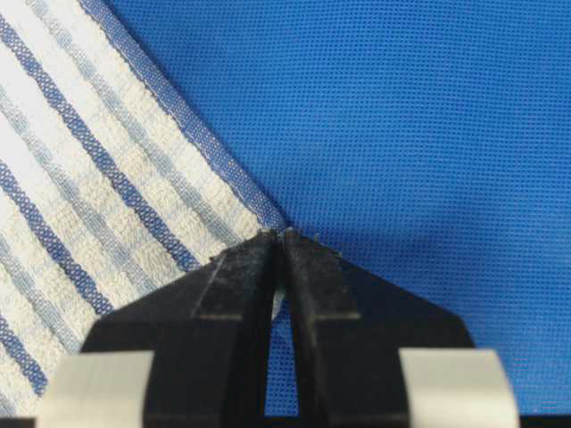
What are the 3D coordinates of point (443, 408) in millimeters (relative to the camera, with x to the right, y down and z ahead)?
(21, 24, 75)

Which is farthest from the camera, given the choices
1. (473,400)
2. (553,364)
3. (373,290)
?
(553,364)

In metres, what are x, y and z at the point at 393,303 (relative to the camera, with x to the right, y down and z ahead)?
(0.018, 0.013, 0.094)

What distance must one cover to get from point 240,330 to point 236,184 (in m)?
0.091

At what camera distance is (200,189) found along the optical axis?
171 millimetres

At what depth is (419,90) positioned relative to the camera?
17.1cm

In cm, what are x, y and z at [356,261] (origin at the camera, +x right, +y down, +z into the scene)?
(2.1, 1.1, 16.6)

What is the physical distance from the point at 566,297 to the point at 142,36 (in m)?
0.146

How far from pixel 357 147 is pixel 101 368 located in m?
0.112

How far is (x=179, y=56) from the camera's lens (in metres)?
0.177

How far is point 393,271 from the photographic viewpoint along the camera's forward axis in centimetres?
16.5

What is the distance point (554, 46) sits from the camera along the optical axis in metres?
0.171

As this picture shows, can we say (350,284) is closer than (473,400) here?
No

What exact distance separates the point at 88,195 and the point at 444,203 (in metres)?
0.105

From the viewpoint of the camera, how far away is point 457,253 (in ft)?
0.539

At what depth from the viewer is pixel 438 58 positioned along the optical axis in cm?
17.2

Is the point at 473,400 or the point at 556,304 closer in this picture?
the point at 473,400

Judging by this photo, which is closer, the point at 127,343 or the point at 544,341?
the point at 127,343

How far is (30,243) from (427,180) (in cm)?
11.9

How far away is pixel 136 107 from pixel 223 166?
0.033 metres

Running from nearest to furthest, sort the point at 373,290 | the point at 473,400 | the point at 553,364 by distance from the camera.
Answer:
the point at 473,400, the point at 373,290, the point at 553,364

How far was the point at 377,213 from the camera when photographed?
167 mm

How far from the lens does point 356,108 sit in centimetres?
17.2
